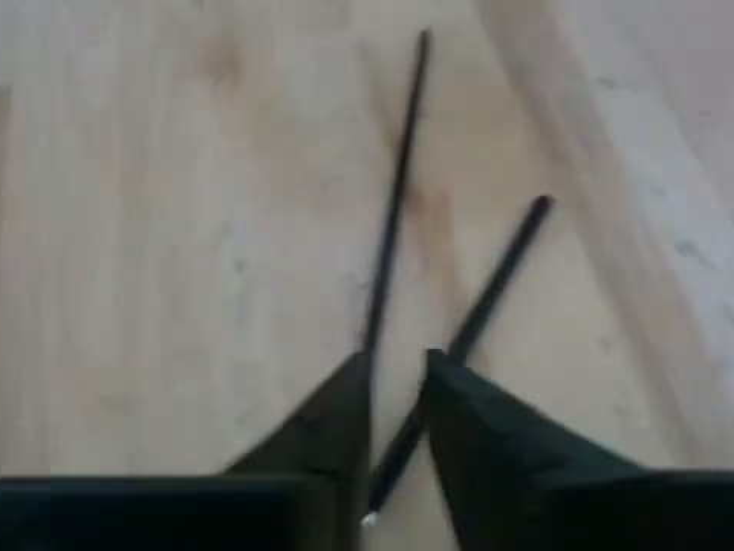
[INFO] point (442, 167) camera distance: 16.5 cm
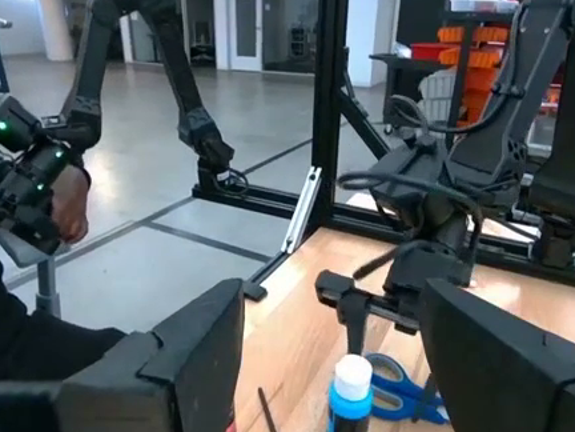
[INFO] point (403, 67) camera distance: 382.6 cm
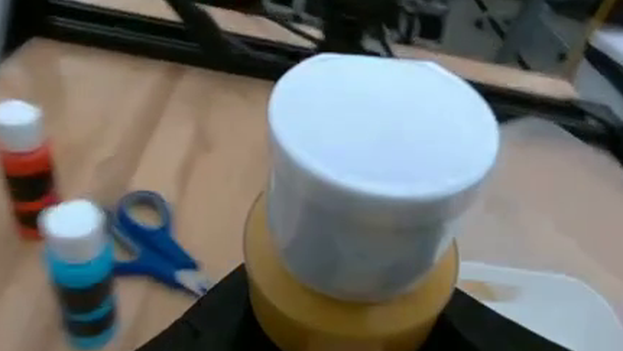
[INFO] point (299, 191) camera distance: 5.7 cm
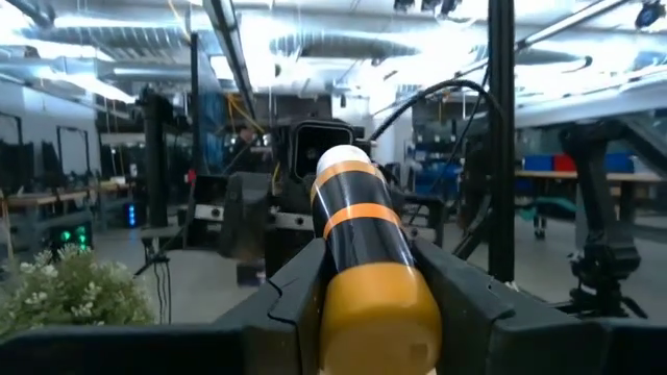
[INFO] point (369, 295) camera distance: 7.9 cm
